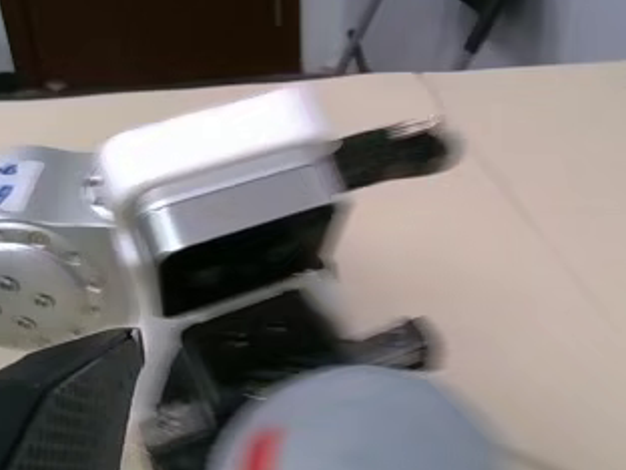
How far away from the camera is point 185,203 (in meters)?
0.168

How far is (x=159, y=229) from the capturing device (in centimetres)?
16.8

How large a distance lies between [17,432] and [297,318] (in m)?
0.135

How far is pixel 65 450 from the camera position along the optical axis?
3.00 inches

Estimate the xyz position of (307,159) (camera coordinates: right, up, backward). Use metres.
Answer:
(-0.001, 0.016, -0.175)

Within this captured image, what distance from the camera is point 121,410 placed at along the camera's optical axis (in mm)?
96

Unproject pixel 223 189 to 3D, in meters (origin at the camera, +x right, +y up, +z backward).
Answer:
(-0.019, 0.009, -0.170)

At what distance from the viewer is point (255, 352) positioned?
19.4cm

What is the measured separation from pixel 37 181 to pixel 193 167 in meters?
0.103

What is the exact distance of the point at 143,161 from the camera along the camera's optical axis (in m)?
0.172

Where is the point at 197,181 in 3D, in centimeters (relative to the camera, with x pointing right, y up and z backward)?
(-2.4, 1.1, -16.9)

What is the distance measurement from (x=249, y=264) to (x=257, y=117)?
3.5 centimetres

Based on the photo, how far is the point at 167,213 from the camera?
16.8cm

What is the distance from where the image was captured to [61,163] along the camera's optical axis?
0.870 feet

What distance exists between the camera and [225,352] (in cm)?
19.4

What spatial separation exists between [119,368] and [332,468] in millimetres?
48
